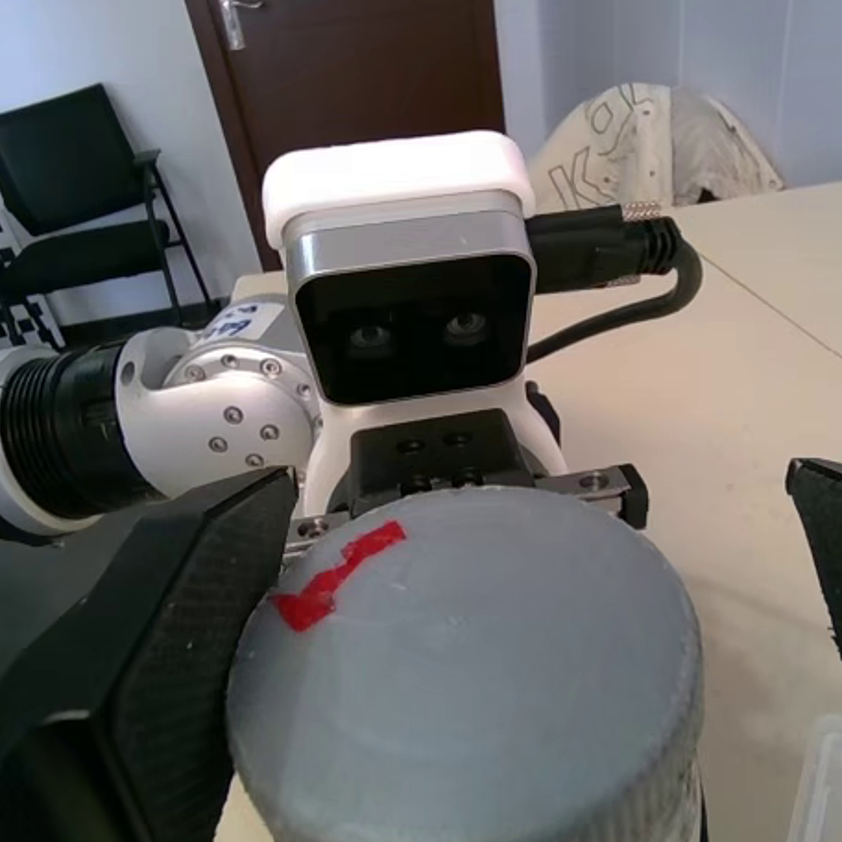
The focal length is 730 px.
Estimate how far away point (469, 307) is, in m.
0.131
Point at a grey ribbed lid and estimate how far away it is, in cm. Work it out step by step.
Pixel: (488, 715)
Edge pixels: (231, 685), (700, 685)
Apparent size = 700 - 231 = 469 px
True size ≈ 4.7 cm
Distance from the camera = focal length · true size / apparent size = 730 · 4.7 / 469 = 7.3 cm
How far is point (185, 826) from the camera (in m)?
0.064
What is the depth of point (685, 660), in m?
0.071
